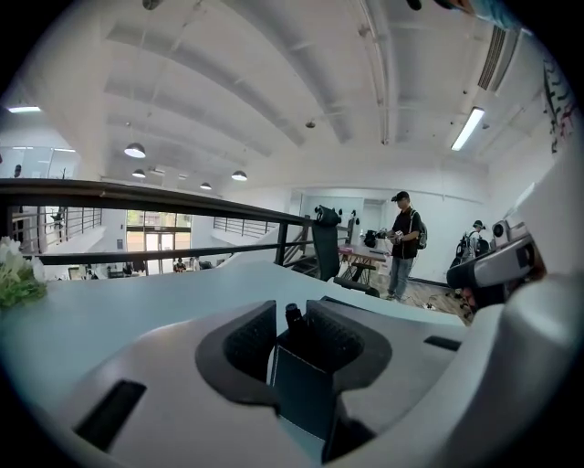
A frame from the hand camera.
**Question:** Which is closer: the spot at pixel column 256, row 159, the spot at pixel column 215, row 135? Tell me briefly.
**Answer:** It's the spot at pixel column 215, row 135.

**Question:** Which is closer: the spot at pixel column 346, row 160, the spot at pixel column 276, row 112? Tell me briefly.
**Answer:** It's the spot at pixel column 276, row 112.

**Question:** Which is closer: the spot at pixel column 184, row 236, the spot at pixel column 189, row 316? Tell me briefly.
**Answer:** It's the spot at pixel column 189, row 316.

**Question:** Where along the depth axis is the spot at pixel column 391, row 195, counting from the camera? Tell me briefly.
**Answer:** Around 3.75 m.

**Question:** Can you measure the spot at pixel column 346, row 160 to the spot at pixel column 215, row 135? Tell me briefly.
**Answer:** About 4.31 m, straight-line.

